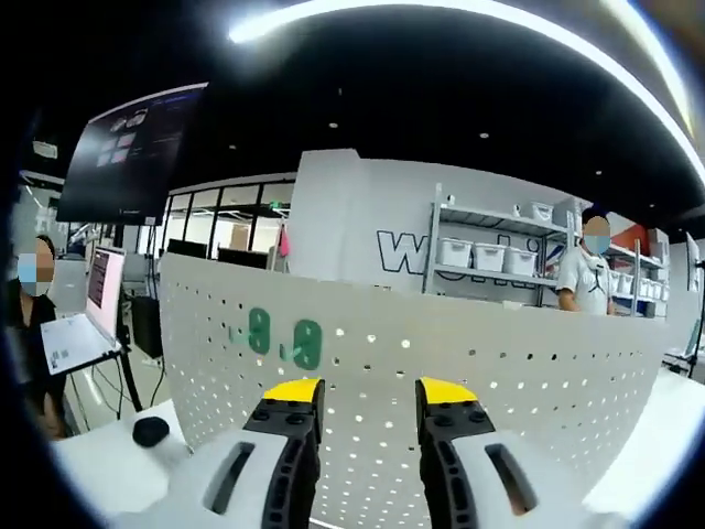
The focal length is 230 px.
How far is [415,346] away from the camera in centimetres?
16.2

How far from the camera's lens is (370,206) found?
2726 millimetres

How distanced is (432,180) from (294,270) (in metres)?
2.013

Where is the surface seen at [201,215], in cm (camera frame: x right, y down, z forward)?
(-342.2, -114.8, 383.7)

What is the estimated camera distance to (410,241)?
264.9 cm

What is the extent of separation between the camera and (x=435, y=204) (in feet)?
6.541

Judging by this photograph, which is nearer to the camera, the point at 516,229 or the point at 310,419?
the point at 310,419

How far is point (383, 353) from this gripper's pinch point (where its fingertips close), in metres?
0.040

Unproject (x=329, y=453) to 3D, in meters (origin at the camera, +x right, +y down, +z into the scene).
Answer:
(-0.036, 0.182, 0.177)

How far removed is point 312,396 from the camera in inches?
3.30

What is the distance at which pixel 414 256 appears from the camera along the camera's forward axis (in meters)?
2.638

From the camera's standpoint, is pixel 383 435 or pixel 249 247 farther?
pixel 249 247

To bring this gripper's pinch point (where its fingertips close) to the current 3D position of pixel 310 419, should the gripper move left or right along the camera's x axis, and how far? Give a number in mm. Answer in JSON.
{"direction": "left", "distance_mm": 31}

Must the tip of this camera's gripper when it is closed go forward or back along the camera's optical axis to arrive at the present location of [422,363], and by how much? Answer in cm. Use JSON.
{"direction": "forward", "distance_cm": 3.3}

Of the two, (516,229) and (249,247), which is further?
(249,247)

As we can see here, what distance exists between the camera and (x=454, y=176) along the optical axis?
2555 millimetres

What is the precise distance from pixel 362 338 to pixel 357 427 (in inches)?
3.38

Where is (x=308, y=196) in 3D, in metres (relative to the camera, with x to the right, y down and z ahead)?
(-0.728, -0.942, 2.793)

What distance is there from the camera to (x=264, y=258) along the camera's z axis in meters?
3.057

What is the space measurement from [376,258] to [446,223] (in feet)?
3.013

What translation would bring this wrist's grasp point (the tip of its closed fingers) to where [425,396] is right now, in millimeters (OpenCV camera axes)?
(15, 0, -38)

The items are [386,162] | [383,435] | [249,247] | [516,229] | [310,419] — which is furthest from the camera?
[249,247]

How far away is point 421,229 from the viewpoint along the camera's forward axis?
2.629 m

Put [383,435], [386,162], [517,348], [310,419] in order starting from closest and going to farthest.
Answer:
1. [310,419]
2. [517,348]
3. [383,435]
4. [386,162]

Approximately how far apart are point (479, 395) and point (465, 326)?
2.39 inches

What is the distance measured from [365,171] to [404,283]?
148.0 centimetres

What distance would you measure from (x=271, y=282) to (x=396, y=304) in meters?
0.107
